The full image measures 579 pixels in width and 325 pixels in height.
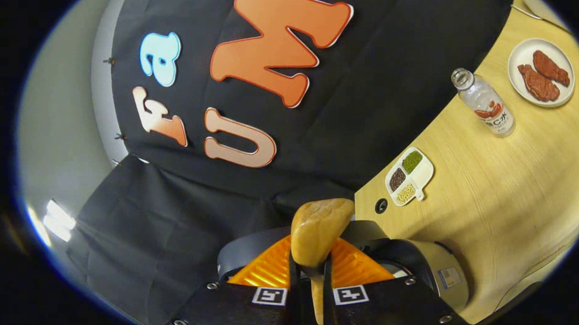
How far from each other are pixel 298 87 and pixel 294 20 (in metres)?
0.217

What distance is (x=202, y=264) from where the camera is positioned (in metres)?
0.720

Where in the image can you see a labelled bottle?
(484, 104)

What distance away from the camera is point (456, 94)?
1.288 feet

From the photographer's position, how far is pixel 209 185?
1045mm

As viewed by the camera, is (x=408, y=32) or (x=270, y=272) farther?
(x=408, y=32)

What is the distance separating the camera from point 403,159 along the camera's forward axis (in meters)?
0.552

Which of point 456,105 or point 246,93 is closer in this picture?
point 456,105

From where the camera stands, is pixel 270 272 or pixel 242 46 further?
pixel 242 46

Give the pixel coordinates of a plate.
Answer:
(540, 73)

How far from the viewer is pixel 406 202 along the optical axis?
466 mm

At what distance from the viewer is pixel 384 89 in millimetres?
468

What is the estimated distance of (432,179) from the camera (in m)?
0.420

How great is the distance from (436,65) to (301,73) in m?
0.388

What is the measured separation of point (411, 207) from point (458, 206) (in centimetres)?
16.3

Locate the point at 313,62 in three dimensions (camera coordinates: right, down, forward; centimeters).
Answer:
(5.8, -29.5, 45.2)

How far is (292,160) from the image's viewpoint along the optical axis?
0.771 meters

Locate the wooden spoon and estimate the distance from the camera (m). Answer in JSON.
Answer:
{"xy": [318, 233], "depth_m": 0.097}

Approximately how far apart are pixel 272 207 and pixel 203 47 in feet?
2.985

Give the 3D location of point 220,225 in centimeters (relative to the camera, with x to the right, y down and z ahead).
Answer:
(-34.9, 36.2, 91.3)
